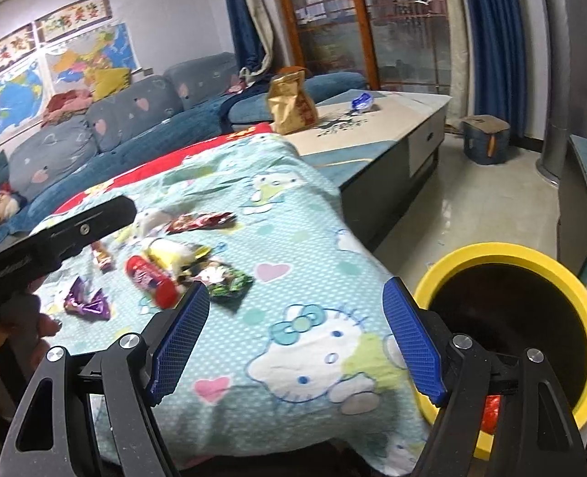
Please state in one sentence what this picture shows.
The picture shows black gripper jaws in front of a table with a patterned cloth, on which several small wrapped items are scattered, in a furnished room.
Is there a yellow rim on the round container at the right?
Yes, the round container has a yellow rim.
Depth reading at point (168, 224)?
about 16.3 in
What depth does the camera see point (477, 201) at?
about 45.1 in
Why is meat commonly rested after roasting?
Resting allows the meat to retain more of its juices when it is carved.
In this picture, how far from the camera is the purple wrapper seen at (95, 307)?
about 10.7 in
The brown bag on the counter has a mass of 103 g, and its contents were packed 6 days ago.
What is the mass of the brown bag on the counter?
103 g
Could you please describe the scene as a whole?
Several colourful wrapped items lie on a table covered with a light blue cartoon-patterned cloth, with black gripper parts in the foreground. A round container with a yellow rim stands to the right of the table. Behind it are a counter holding a brown bag, a blue and grey sofa with cushions, and dark blue curtains.
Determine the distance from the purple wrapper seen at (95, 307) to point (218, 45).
about 142.3 in
